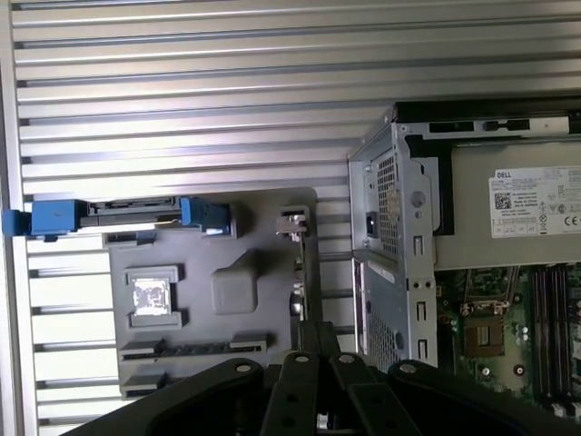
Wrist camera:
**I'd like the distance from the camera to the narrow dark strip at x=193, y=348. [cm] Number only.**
36

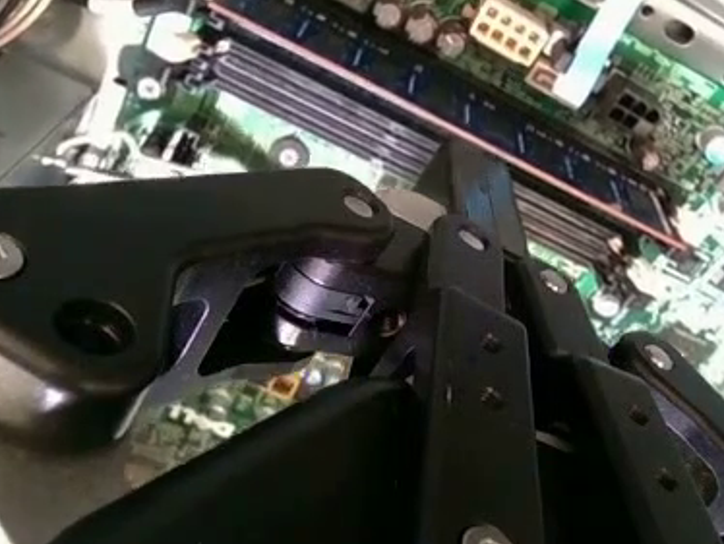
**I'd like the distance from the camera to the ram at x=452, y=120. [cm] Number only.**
19

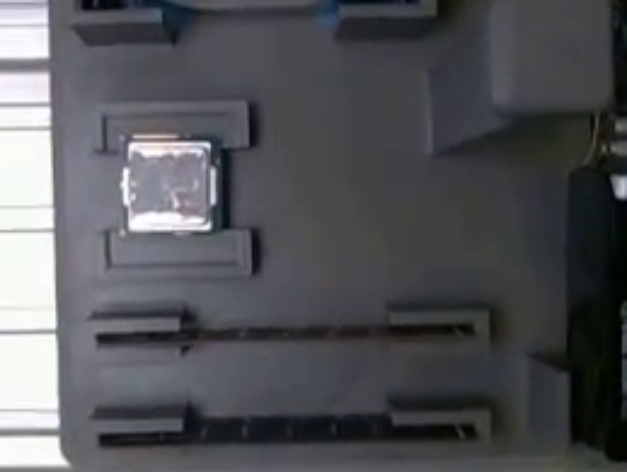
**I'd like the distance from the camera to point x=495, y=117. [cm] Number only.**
24

